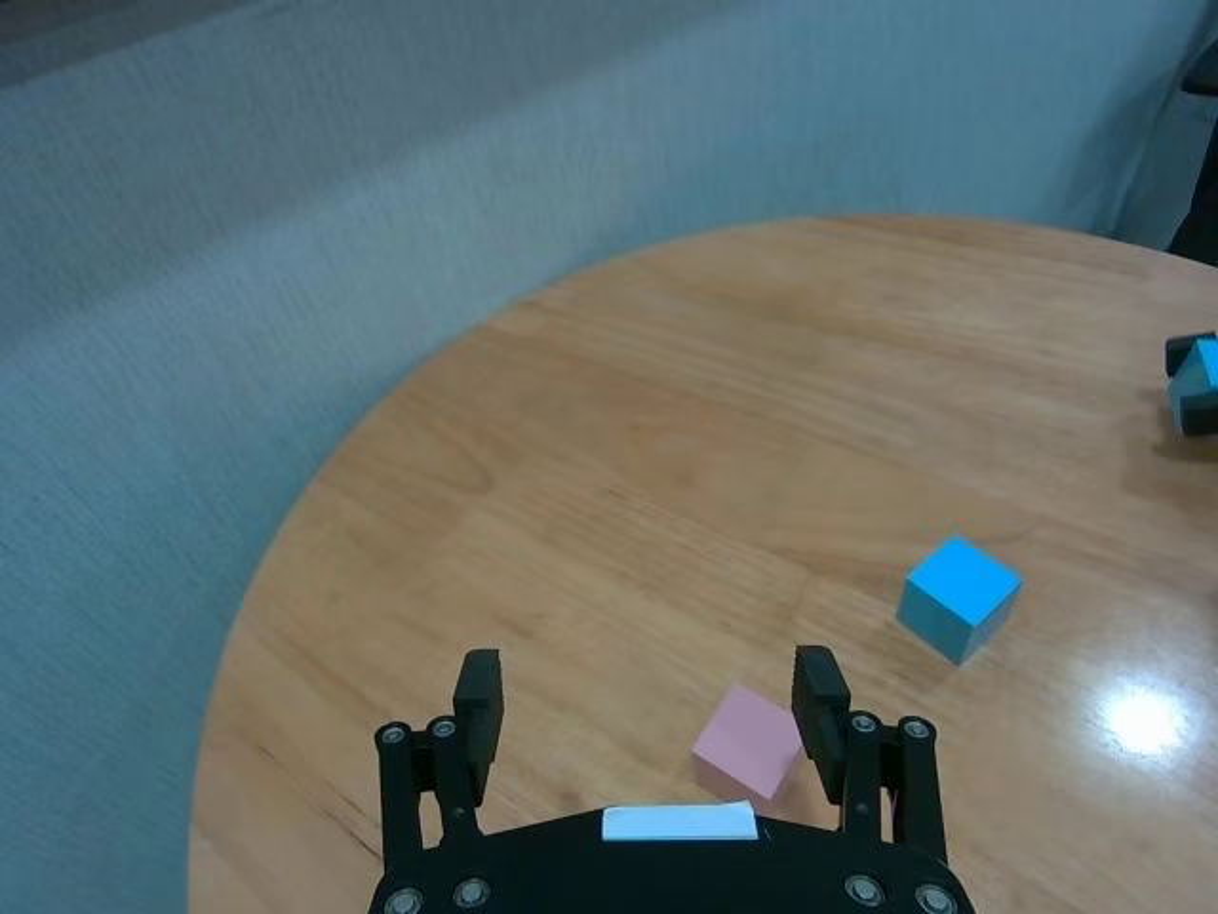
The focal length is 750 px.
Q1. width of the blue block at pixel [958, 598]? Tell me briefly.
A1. Around 1.4 inches across.

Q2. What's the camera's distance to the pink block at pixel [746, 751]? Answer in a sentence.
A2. It's roughly 9.8 inches from the lens.

